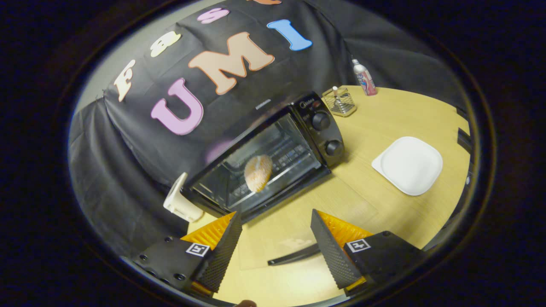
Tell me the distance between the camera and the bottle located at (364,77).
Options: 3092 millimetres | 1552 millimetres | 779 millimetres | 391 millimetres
391 millimetres

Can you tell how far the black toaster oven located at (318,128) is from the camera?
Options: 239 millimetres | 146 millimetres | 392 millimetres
239 millimetres

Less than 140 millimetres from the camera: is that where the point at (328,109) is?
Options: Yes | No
No

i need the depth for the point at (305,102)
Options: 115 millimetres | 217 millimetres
217 millimetres

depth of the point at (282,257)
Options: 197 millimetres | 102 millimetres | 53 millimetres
197 millimetres

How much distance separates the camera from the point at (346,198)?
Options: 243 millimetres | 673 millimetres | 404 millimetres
243 millimetres

